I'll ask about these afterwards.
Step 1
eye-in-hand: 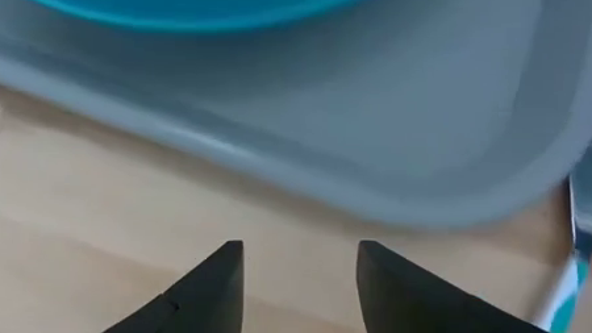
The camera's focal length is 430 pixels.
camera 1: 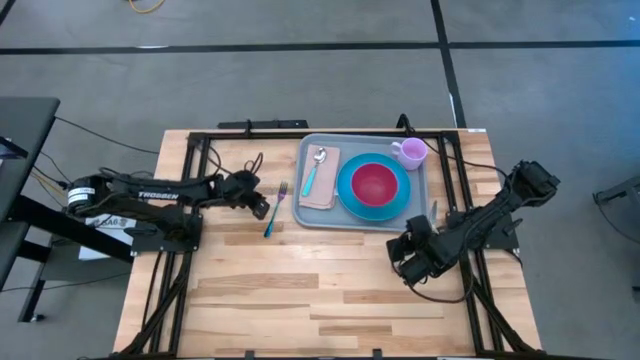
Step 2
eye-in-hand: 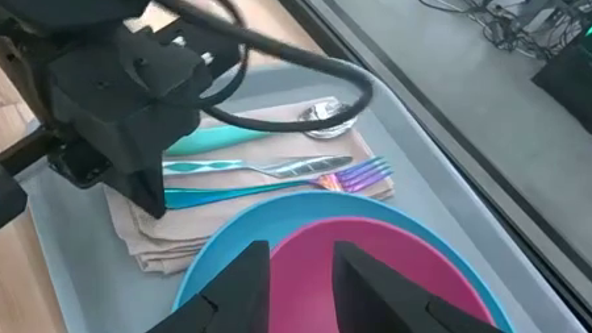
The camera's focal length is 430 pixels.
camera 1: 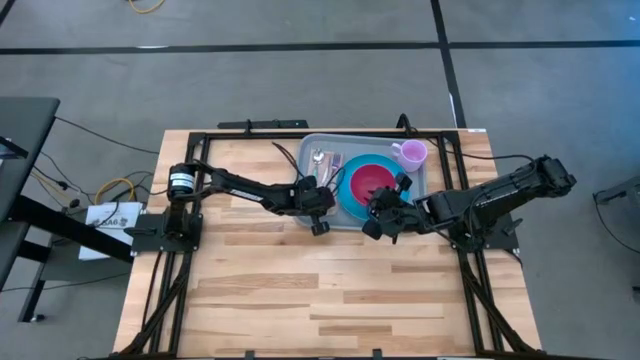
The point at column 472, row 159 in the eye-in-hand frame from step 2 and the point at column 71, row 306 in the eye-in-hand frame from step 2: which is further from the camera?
point at column 472, row 159 in the eye-in-hand frame from step 2
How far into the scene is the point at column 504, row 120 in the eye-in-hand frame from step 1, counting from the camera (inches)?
6.8
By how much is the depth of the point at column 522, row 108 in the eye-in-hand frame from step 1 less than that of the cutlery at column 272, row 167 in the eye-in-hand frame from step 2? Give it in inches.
7.8
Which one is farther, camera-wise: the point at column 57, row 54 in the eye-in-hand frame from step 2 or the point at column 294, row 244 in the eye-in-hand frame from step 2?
point at column 294, row 244 in the eye-in-hand frame from step 2
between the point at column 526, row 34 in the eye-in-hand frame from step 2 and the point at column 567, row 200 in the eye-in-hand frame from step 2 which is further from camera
point at column 526, row 34 in the eye-in-hand frame from step 2
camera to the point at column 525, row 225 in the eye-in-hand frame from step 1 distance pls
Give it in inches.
6.6
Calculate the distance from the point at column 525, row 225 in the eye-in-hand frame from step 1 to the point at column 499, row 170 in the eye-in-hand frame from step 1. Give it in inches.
1.1
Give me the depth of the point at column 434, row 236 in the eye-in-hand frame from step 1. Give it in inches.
6.5
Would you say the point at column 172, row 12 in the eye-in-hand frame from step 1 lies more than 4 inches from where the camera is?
yes
